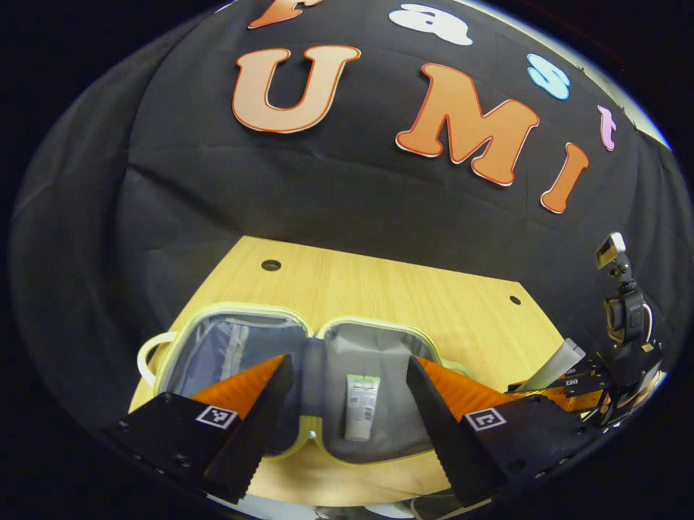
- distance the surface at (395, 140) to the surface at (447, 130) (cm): 14.1
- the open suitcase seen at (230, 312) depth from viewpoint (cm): 39.1
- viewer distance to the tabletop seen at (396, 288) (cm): 67.5
